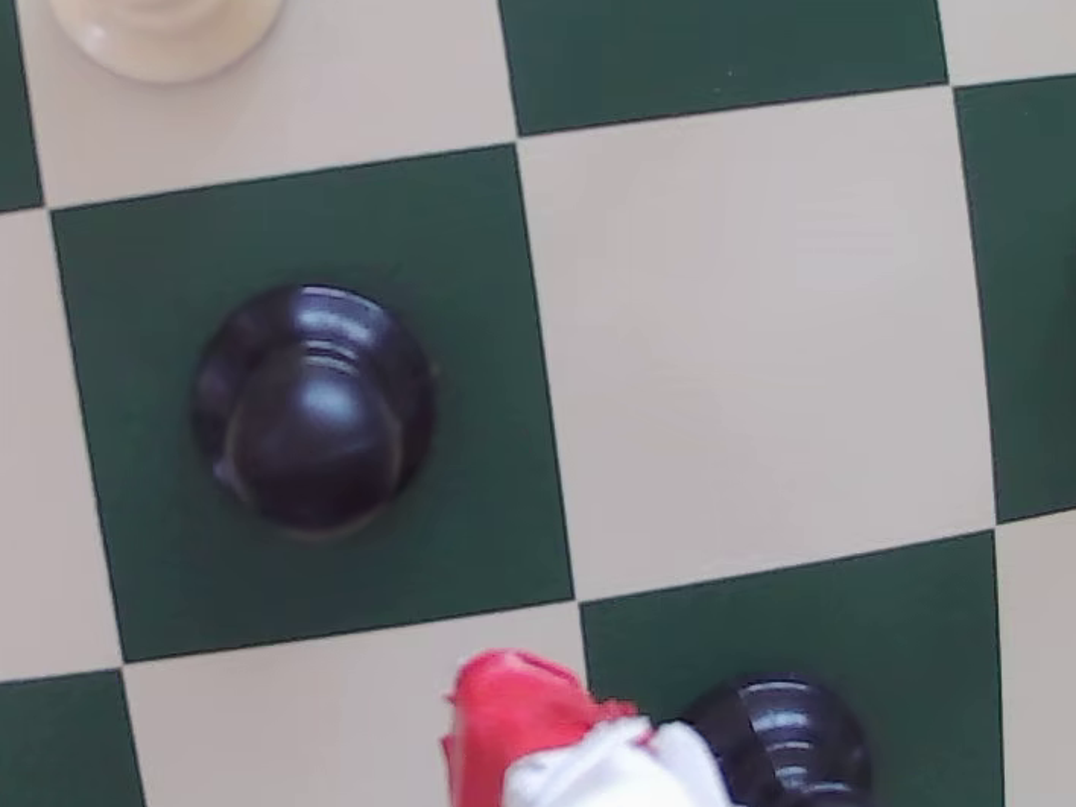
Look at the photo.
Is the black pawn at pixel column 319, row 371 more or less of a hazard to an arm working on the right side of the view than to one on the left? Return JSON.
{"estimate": "less"}

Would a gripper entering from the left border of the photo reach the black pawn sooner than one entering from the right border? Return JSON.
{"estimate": "yes"}

